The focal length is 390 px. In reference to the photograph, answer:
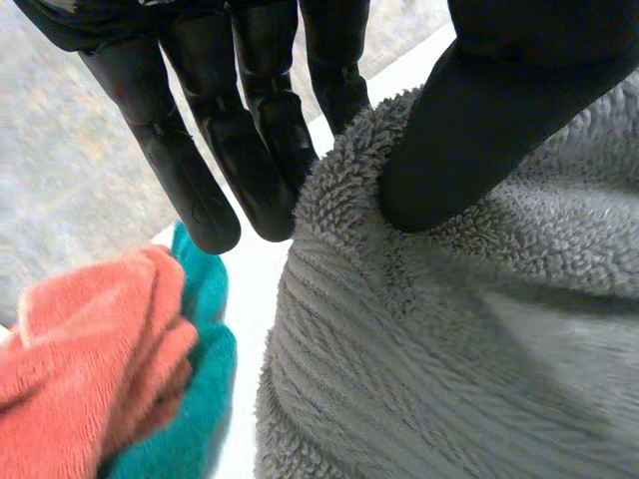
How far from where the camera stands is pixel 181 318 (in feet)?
0.837

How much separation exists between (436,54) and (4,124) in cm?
57.7

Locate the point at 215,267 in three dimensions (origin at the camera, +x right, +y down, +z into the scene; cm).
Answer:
(-9.3, 2.2, 34.5)

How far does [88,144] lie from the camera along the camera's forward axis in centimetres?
52.0

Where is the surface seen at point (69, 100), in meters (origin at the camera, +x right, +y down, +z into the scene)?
(-0.321, -0.182, 0.496)

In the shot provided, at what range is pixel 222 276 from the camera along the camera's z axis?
33.8 cm

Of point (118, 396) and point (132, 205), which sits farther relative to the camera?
point (132, 205)

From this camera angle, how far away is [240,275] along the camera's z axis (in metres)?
0.348

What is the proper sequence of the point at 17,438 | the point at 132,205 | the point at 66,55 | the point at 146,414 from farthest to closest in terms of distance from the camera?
the point at 132,205 > the point at 66,55 > the point at 146,414 > the point at 17,438

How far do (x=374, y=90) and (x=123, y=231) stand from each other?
0.427 metres

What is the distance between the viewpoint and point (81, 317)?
20.6 centimetres

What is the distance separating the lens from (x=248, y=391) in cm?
23.4

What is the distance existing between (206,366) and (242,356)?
0.092ft

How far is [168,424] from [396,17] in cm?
65.8

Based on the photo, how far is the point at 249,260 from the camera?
36.0 cm

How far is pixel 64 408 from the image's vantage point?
162 millimetres

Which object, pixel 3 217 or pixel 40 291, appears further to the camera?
pixel 3 217

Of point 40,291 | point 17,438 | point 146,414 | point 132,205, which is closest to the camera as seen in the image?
point 17,438

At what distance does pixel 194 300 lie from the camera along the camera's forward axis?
0.976 feet

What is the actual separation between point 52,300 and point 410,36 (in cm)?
64.0

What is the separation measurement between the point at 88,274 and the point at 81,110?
14.71 inches

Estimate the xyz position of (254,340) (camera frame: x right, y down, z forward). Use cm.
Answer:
(-4.5, 6.7, 26.8)

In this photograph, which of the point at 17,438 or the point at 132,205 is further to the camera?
the point at 132,205
